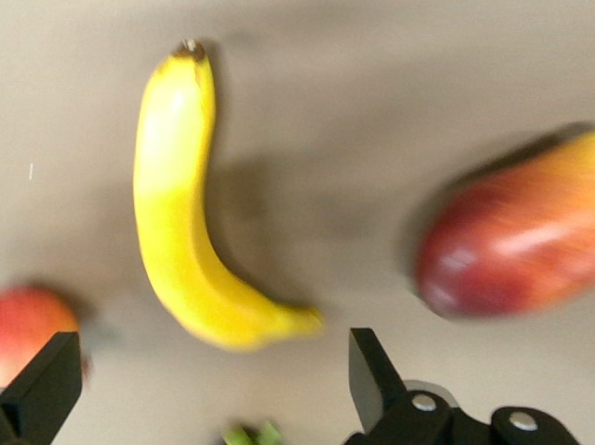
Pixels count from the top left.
Query: Would the banana at [178, 209] have to move rightward in the picture to reach its centre?
Result: Yes.
Query: Which image direction, right or left, takes a centred tool toward the red-orange fruit at [6, 338]?
Result: Left.
Query: If a printer prints this photo starting from its bottom edge, which of the banana at [178, 209] or the red-orange fruit at [6, 338] gets printed first?
Result: The red-orange fruit.
Query: To slip past the banana at [178, 209] without contact, should the gripper travel along the right or left part of the frame?
Result: Right.
Query: If the camera panned left, would the red-orange fruit at [6, 338]'s distance from the centre of the view grow?
Result: No.
